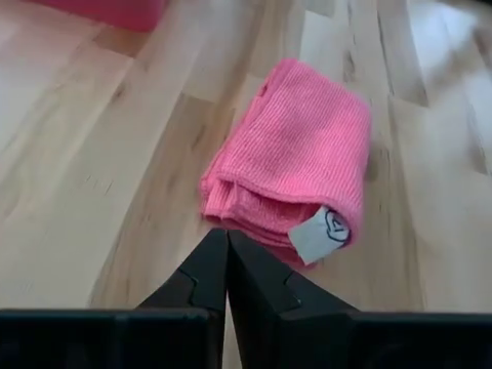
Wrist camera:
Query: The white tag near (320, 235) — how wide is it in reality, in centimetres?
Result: Approximately 3.0 centimetres
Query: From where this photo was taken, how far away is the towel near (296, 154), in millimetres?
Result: Approximately 197 millimetres
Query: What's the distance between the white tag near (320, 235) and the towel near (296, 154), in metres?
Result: Approximately 0.050 metres
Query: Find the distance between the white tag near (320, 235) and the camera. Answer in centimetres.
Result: Approximately 17.7 centimetres
